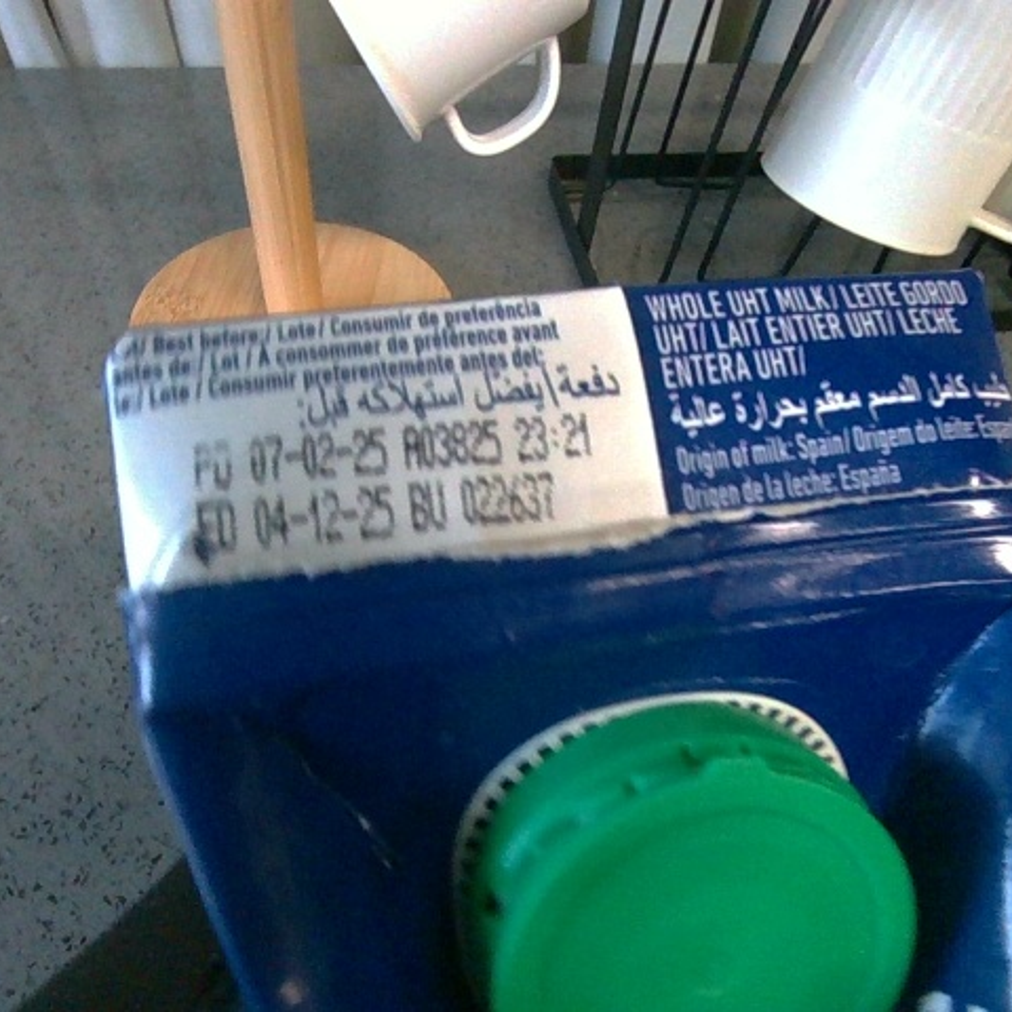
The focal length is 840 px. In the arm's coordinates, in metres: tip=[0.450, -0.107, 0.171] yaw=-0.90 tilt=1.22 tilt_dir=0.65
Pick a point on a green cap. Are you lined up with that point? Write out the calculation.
Green cap: pixel (679, 863)
Where the gripper would land, going straight down: (569, 696)
Gap right in the picture ~ 0.001 m
Gap up in the picture ~ -0.030 m
Picture right, in the arm's axes = (cos(yaw), sin(yaw)) = (cos(-0.90), sin(-0.90)) = (0.622, -0.783)
Picture up, in the arm's axes = (-sin(yaw), cos(yaw)) = (0.783, 0.622)
Move = gap right * picture right + gap up * picture up = 0.001 * (0.622, -0.783) + (-0.030) * (0.783, 0.622) = (-0.023, -0.019) m
Goal = tip + move = (0.450, -0.107) + (-0.023, -0.019) = (0.427, -0.126) m
Length of the move = sqrt((-0.023)**2 + (-0.019)**2) = 0.030 m
Lined up (within 0.02 m)? 0.030 >= 0.02, so no
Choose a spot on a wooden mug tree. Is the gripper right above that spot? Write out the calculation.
Wooden mug tree: pixel (281, 264)
Where the gripper would land, going straight down: (569, 696)
Gap right in the picture ~ -0.079 m
Gap up in the picture ~ 0.214 m
Picture right, in the arm's axes = (cos(yaw), sin(yaw)) = (cos(-0.90), sin(-0.90)) = (0.622, -0.783)
Picture up, in the arm's axes = (-sin(yaw), cos(yaw)) = (0.783, 0.622)
Move = gap right * picture right + gap up * picture up = -0.079 * (0.622, -0.783) + 0.214 * (0.783, 0.622) = (0.118, 0.195) m
Goal = tip + move = (0.450, -0.107) + (0.118, 0.195) = (0.568, 0.088) m
Length of the move = sqrt(0.118**2 + 0.195**2) = 0.228 m
Lined up (within 0.02 m)? 0.228 >= 0.02, so no
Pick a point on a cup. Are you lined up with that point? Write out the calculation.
Cup: pixel (433, 53)
Where the gripper would land, going straight down: (569, 696)
Gap right in the picture ~ -0.027 m
Gap up in the picture ~ 0.200 m
Picture right, in the arm's axes = (cos(yaw), sin(yaw)) = (cos(-0.90), sin(-0.90)) = (0.622, -0.783)
Picture up, in the arm's axes = (-sin(yaw), cos(yaw)) = (0.783, 0.622)
Move = gap right * picture right + gap up * picture up = -0.027 * (0.622, -0.783) + 0.200 * (0.783, 0.622) = (0.140, 0.146) m
Goal = tip + move = (0.450, -0.107) + (0.140, 0.146) = (0.590, 0.039) m
Length of the move = sqrt(0.140**2 + 0.146**2) = 0.202 m
Lined up (within 0.02 m)? 0.202 >= 0.02, so no
